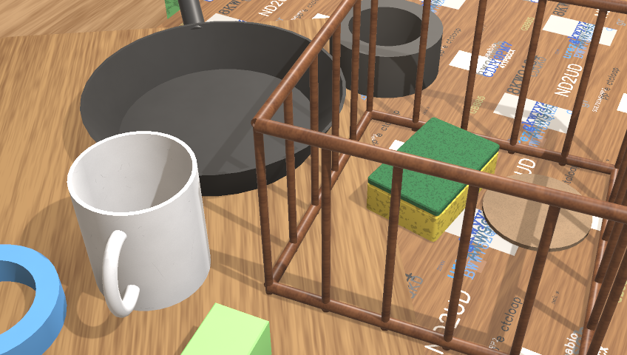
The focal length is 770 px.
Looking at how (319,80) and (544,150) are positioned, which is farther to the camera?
(319,80)

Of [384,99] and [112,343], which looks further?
[384,99]

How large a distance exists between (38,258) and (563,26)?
1.996ft

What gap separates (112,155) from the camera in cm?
57.4

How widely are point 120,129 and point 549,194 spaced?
1.438 feet

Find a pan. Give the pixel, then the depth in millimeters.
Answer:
(208, 95), 766 millimeters

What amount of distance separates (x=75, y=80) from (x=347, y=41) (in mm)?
282

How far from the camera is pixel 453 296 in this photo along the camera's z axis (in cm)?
50.3

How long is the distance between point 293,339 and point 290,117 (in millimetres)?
158

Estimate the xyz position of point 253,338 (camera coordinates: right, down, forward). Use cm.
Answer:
(-3.9, 10.5, 50.4)

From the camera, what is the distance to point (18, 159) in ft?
2.302

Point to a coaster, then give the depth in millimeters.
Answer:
(531, 216), 635 millimeters

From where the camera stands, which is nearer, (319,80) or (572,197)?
(572,197)

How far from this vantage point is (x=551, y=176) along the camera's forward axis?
26.69 inches

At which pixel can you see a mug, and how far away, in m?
(144, 237), 0.521 m

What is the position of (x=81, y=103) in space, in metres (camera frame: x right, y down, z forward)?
(-0.207, -0.066, 0.689)

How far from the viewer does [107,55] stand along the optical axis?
2.723ft

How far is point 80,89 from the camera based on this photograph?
782 millimetres

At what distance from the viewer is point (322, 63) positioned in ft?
2.452

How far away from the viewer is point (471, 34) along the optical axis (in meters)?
0.855
